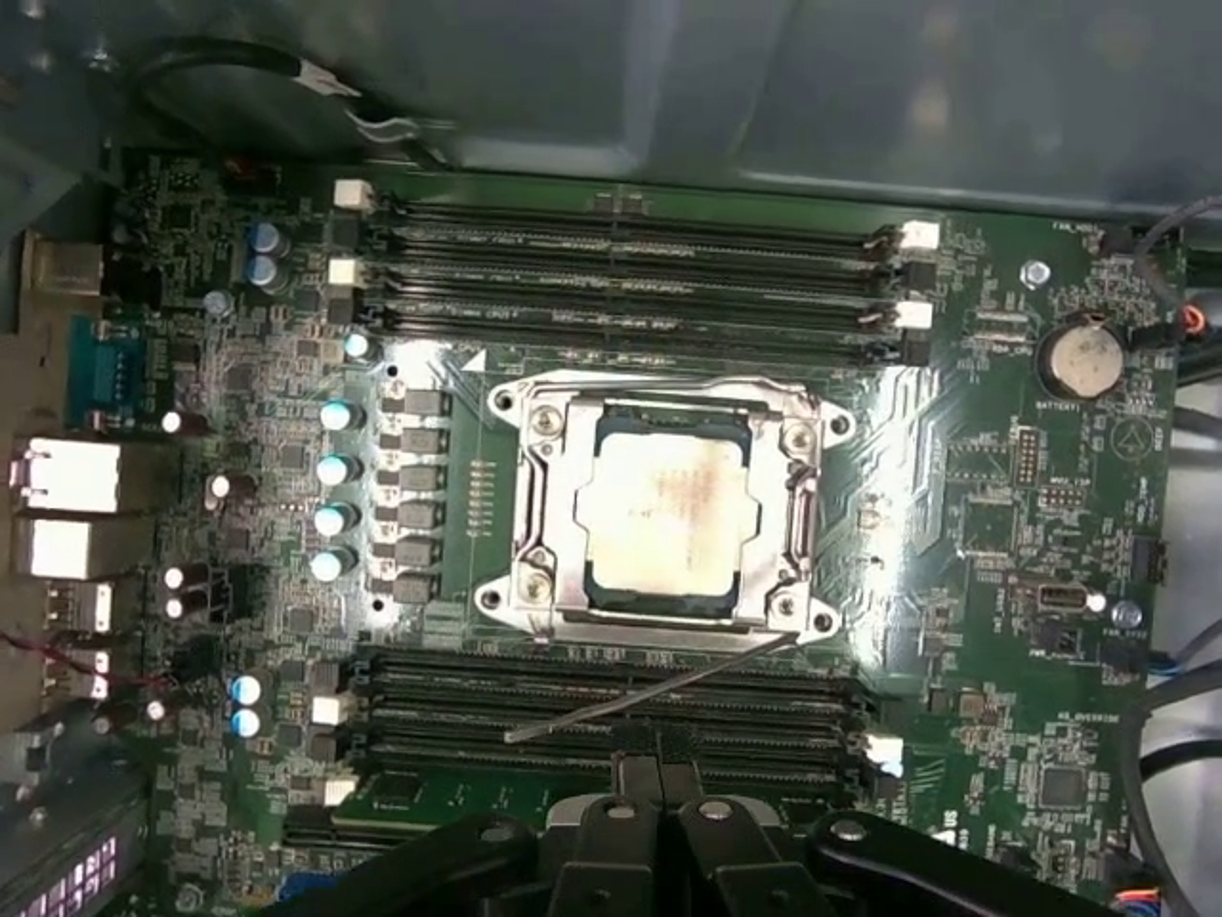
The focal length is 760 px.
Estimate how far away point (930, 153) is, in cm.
18.4
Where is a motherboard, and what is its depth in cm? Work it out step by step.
Pixel: (531, 447)
Opposite edges: (157, 532), (1158, 580)
Apparent span = sqrt((1158 - 157)^2 + (580 - 532)^2) = 1002 px
Physical span ≈ 28.7 cm
Distance from the camera = focal length * physical span / apparent span = 760 * 28.7 / 1002 = 21.8 cm
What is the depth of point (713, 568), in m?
0.209
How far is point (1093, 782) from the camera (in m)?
0.220
